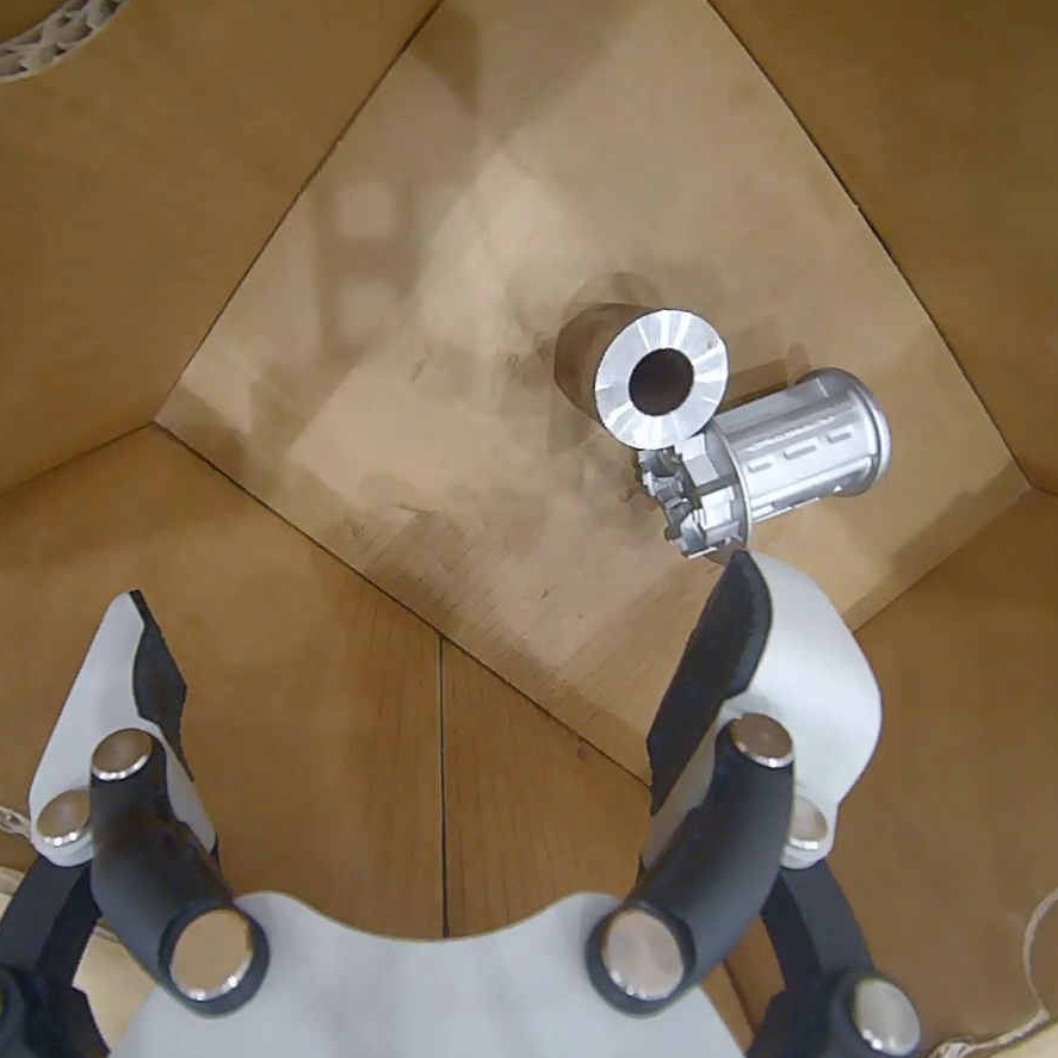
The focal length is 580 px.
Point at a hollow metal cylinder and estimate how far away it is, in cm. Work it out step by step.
Position in the image: (649, 376)
Edge pixels: (635, 447), (646, 311)
Apparent size = √((646 − 635)² + (447 − 311)²) = 136 px
Physical size ≈ 4.3 cm
Distance from the camera = focal length × physical size ÷ apparent size = 580 × 4.3 ÷ 136 = 18.3 cm
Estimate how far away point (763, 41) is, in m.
0.164
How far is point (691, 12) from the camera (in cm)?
16.8
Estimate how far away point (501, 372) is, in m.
0.217
